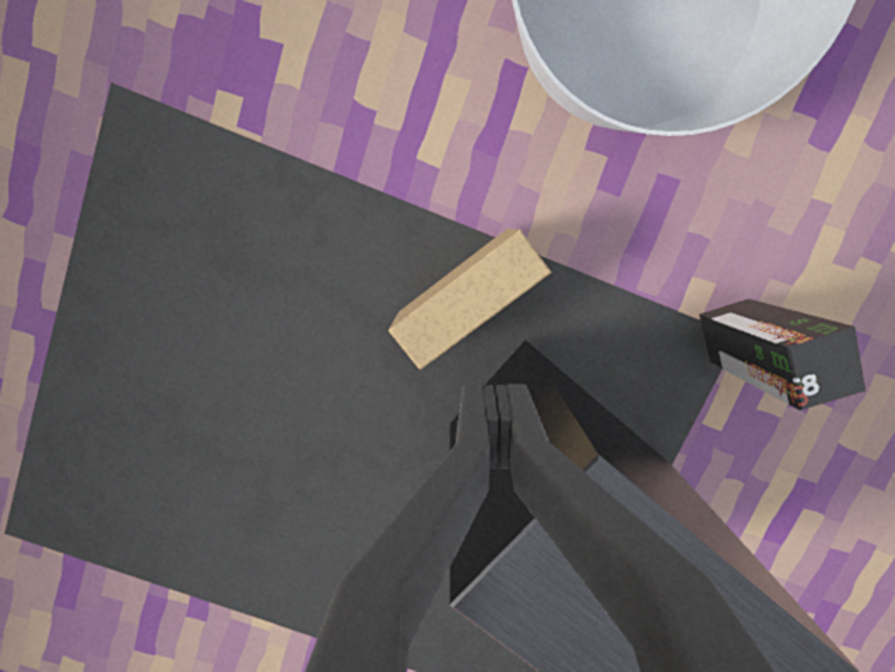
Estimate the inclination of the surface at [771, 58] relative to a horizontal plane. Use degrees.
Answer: 79
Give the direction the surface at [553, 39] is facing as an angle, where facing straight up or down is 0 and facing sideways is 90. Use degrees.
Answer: 0
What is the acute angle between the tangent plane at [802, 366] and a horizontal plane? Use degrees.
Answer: 1
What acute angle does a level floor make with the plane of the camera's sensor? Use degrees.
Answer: 12
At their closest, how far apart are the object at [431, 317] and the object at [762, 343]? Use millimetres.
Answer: 93
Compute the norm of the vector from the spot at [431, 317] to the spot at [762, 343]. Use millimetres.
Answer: 143
